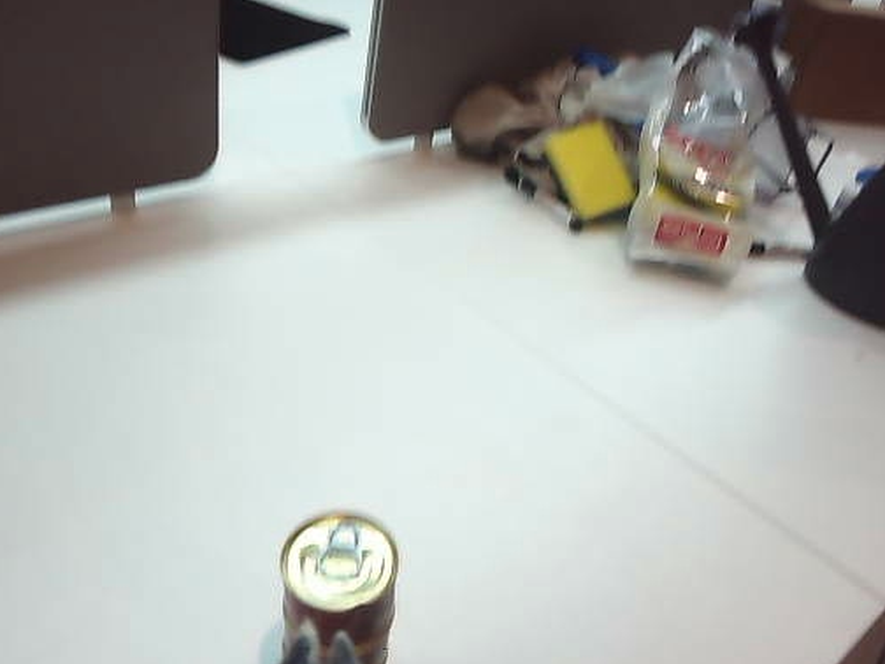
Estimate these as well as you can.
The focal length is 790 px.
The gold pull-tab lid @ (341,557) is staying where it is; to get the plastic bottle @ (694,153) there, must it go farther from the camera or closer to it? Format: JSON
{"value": "closer"}
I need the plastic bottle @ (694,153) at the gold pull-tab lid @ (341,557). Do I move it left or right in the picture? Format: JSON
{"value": "left"}
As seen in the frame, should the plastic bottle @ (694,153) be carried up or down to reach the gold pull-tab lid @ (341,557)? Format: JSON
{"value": "down"}
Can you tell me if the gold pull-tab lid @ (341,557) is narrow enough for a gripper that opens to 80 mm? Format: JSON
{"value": true}
